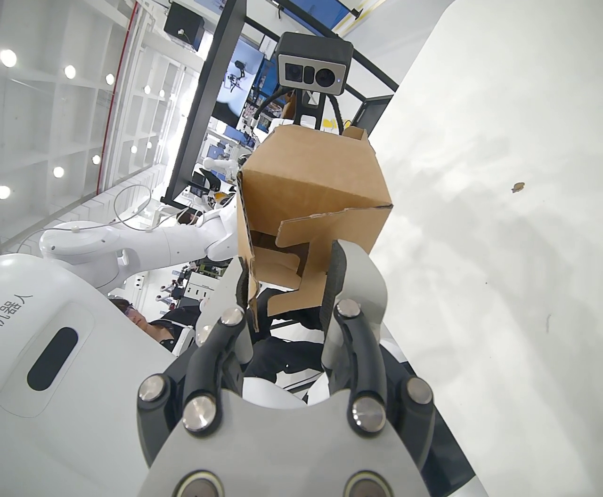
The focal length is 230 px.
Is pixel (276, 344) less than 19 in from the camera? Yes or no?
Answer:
no
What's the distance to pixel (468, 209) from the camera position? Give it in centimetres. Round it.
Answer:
around 29 cm
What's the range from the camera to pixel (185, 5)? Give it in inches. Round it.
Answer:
around 93 in
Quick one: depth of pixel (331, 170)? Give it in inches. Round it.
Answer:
around 5 in
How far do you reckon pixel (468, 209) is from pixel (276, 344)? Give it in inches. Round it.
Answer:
around 32 in
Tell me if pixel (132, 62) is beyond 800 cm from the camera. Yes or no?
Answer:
no
